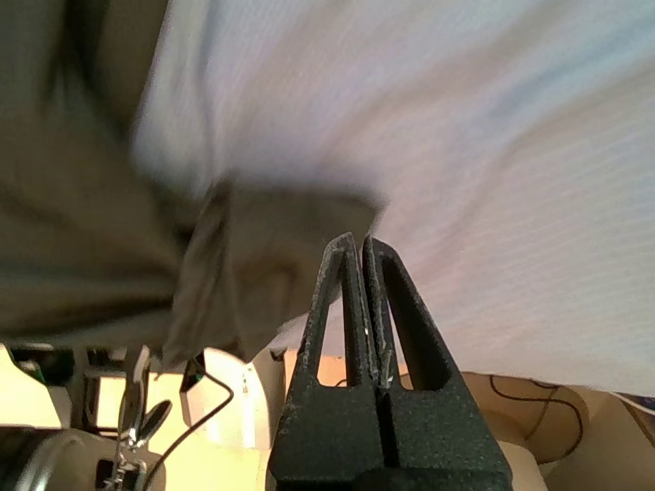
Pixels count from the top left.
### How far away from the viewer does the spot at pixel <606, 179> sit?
0.20 m

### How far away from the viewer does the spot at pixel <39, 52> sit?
0.16 m

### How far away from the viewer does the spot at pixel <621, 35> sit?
0.17 m

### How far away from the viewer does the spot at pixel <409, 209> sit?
0.21 m

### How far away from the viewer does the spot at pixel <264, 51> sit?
0.18 m

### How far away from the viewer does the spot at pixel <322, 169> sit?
0.20 m

